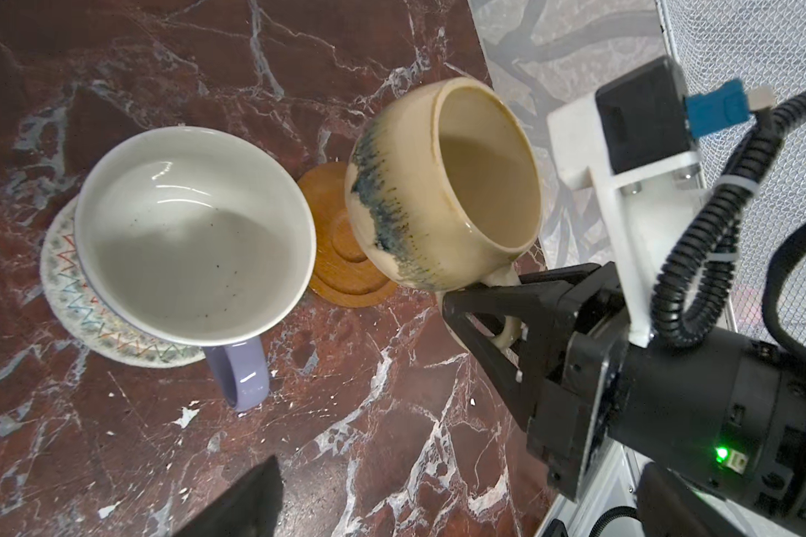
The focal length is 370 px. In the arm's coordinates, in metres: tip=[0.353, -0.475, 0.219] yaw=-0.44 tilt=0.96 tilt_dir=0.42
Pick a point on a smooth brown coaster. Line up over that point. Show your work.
Smooth brown coaster: at (343, 263)
Where the gripper would land: (234, 408)
Error right in the picture ≈ 0.062 m
Error up in the picture ≈ 0.097 m
Picture right, in the arm's axes = (cos(yaw), sin(yaw)) = (cos(-0.44), sin(-0.44)) = (0.905, -0.426)
Picture up, in the arm's axes = (-sin(yaw), cos(yaw)) = (0.426, 0.905)
Move = error right * picture right + error up * picture up = 0.062 * (0.905, -0.426) + 0.097 * (0.426, 0.905) = (0.097, 0.061) m
Goal = tip + move = (0.353, -0.475) + (0.097, 0.061) = (0.450, -0.414) m
Length of the move = sqrt(0.097^2 + 0.061^2) = 0.115 m
Lined up before the move (within 0.02 m)? 0.115 >= 0.02, so no
